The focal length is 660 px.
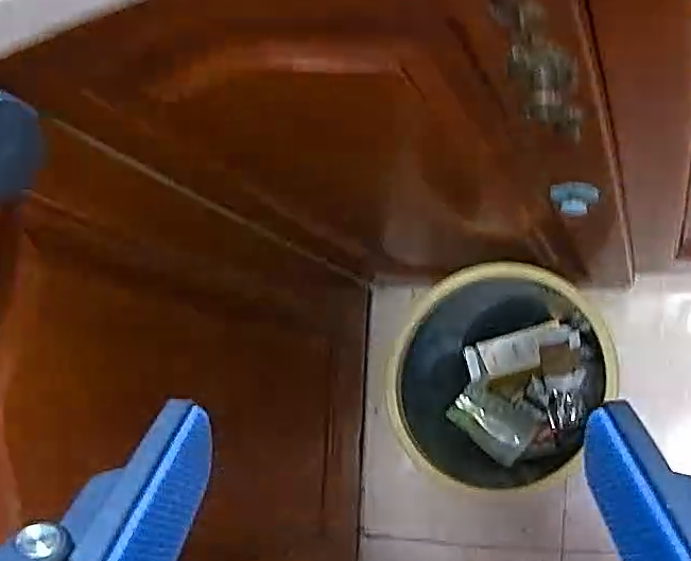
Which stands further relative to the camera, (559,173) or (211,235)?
(211,235)

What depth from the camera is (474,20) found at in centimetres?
26.5

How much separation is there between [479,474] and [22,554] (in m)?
0.652

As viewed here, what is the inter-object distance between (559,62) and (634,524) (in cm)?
24.6

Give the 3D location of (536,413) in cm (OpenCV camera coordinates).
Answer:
(23.0, 16.4, 75.8)

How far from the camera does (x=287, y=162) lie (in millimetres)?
478

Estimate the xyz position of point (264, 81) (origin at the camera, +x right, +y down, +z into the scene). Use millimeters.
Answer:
(-46, -109, 346)

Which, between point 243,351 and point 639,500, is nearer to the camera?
point 639,500

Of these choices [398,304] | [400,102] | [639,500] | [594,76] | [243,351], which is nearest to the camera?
[639,500]

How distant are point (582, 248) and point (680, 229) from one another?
0.105 m

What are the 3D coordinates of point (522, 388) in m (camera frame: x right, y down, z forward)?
(0.218, 0.136, 0.778)

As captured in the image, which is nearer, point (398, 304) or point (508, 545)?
point (508, 545)

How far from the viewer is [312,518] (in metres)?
0.752

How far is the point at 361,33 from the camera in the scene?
0.287 metres

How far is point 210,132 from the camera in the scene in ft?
1.417

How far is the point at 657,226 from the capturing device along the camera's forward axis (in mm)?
575

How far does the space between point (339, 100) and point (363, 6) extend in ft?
0.330

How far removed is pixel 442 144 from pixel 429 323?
32.2cm

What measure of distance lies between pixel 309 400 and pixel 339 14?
0.561 m

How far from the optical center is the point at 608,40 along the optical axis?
28.4cm

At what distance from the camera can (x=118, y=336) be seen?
489 mm

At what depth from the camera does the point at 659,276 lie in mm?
778

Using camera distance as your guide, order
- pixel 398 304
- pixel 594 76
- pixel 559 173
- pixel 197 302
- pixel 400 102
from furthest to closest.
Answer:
1. pixel 398 304
2. pixel 197 302
3. pixel 559 173
4. pixel 400 102
5. pixel 594 76
